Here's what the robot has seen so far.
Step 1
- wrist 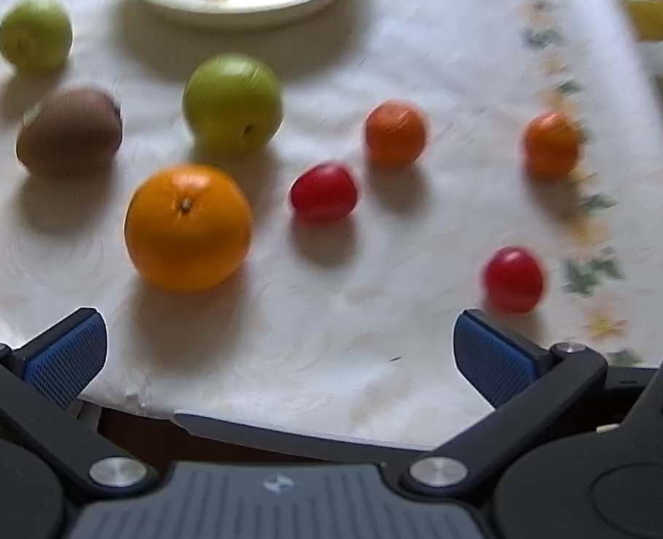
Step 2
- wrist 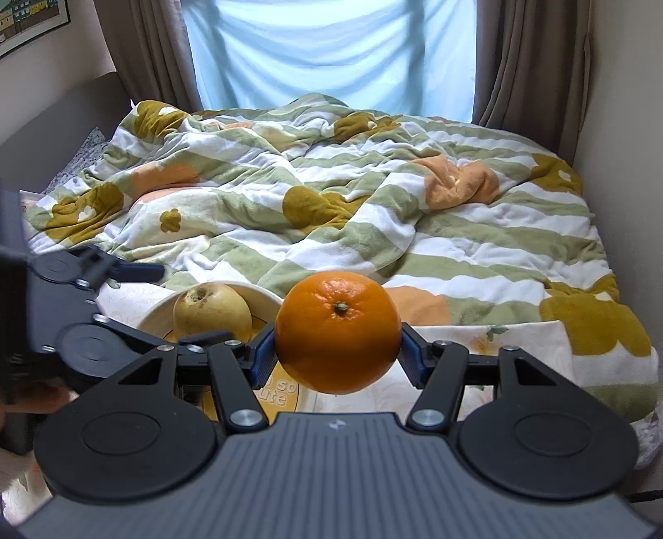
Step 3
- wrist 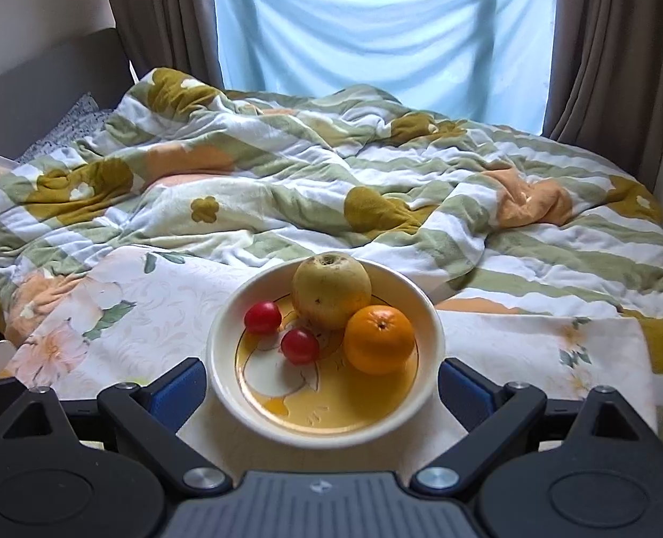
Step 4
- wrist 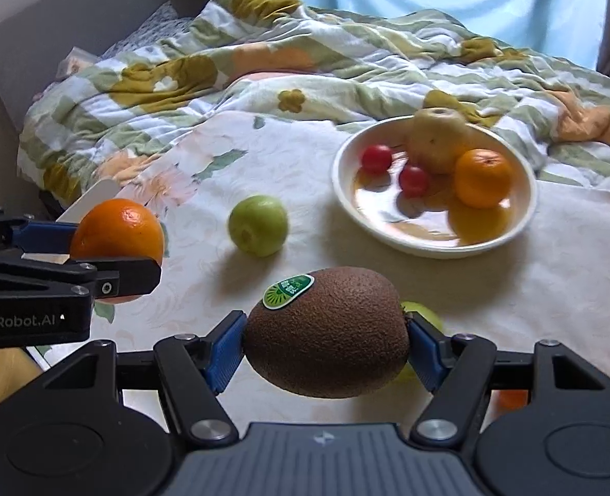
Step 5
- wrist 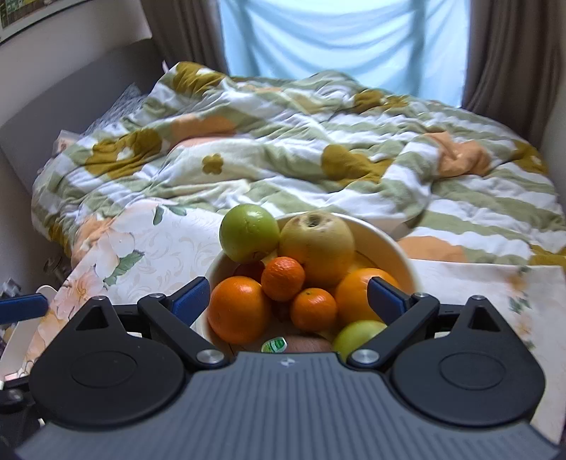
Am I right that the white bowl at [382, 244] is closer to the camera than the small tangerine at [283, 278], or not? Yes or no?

No.

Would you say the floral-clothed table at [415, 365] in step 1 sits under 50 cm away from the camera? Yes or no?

Yes.

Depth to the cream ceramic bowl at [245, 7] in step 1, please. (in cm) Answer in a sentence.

The scene depth at the cream ceramic bowl at [245, 7] in step 1 is 30.3 cm.

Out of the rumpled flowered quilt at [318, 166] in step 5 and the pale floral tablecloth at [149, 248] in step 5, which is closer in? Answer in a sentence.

Of the rumpled flowered quilt at [318, 166] in step 5 and the pale floral tablecloth at [149, 248] in step 5, nearest the camera position is the pale floral tablecloth.

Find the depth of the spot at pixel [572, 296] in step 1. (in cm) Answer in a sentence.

Along the camera's viewing axis, the spot at pixel [572, 296] in step 1 is 26.2 cm out.

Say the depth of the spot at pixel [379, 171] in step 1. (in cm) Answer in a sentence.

The spot at pixel [379, 171] in step 1 lies at roughly 29.1 cm from the camera.

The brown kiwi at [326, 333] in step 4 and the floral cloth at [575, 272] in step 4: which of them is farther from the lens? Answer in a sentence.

Depth comparison of the brown kiwi at [326, 333] in step 4 and the floral cloth at [575, 272] in step 4: the farther is the floral cloth.

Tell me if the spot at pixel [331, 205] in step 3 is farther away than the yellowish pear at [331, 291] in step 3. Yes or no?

Yes.

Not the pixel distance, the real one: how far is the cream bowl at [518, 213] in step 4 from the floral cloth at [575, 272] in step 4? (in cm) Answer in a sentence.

Taking depth into account, the cream bowl at [518, 213] in step 4 and the floral cloth at [575, 272] in step 4 are 7.6 cm apart.

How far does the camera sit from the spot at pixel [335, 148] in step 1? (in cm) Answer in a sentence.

The distance from the camera to the spot at pixel [335, 148] in step 1 is 29.6 cm.

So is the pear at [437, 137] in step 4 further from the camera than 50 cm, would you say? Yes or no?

No.

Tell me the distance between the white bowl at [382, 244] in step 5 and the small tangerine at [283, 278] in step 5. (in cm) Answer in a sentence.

Measured point to point, the white bowl at [382, 244] in step 5 and the small tangerine at [283, 278] in step 5 are 10.6 cm apart.

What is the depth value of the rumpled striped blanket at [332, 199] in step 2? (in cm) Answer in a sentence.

The rumpled striped blanket at [332, 199] in step 2 has a depth from the camera of 67.4 cm.

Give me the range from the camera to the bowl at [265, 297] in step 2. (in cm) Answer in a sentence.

The bowl at [265, 297] in step 2 is at a depth of 26.9 cm.

